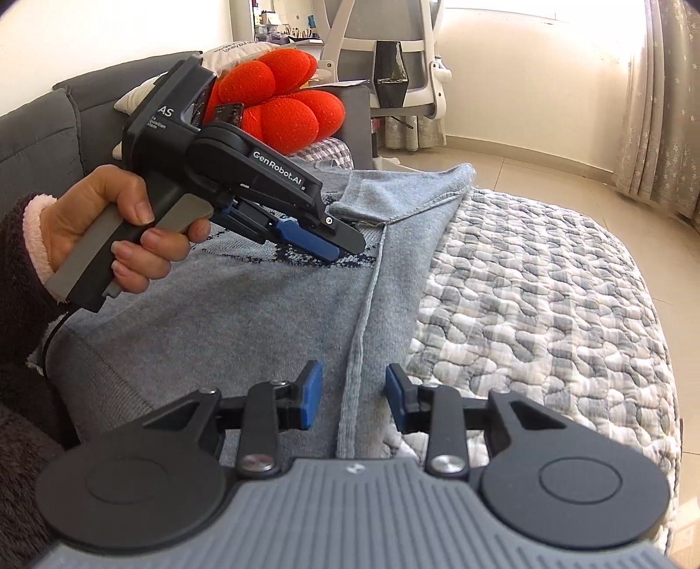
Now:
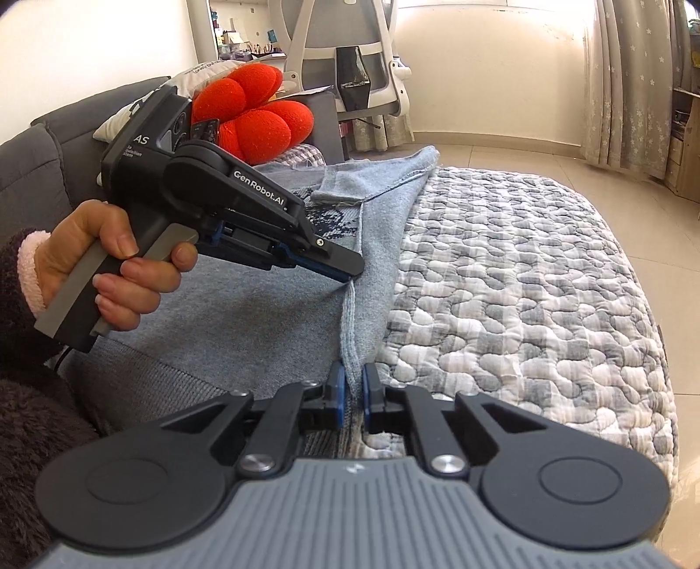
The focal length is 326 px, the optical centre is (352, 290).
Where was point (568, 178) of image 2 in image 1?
[599, 207]
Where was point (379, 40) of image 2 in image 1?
[422, 38]
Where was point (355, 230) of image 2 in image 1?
[373, 260]
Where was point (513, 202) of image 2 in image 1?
[551, 245]
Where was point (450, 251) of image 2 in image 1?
[479, 303]
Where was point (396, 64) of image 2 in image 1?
[437, 65]
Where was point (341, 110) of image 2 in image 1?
[375, 105]
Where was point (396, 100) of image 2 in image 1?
[433, 102]
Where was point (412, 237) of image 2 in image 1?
[437, 277]
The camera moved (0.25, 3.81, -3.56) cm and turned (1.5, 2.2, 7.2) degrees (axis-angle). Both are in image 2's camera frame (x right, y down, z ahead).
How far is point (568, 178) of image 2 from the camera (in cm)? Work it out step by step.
Same point in image 1: (599, 207)
Lens distortion: too large to triangulate
Depth ≈ 142.5 cm
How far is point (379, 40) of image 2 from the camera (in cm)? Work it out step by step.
Same point in image 1: (422, 38)
Lens distortion: too large to triangulate
Depth ≈ 96.7 cm
